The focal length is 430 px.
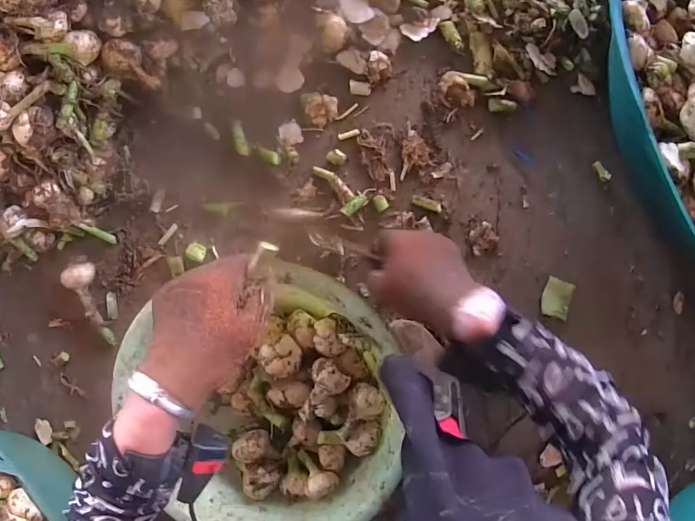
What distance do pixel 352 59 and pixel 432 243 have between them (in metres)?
0.295

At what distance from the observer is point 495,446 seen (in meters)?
0.550

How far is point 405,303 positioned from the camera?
0.381 meters

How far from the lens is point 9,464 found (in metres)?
0.396

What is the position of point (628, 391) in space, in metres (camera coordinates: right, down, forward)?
(0.455, 0.187, 0.539)

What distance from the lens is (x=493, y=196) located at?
547 mm

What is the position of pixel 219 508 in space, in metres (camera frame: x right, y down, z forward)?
(-0.150, 0.326, 0.473)

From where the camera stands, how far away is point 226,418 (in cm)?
54.5

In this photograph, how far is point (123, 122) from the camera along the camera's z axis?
55.5 centimetres

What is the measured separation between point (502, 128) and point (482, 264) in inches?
7.33

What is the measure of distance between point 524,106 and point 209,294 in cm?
49.4

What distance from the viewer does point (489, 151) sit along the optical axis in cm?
54.6

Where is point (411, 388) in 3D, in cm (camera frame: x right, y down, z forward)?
(5.3, 9.8, 32.4)

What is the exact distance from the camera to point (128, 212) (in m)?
0.560

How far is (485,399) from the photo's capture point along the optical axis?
52.8 centimetres

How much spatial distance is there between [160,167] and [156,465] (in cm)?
43.4
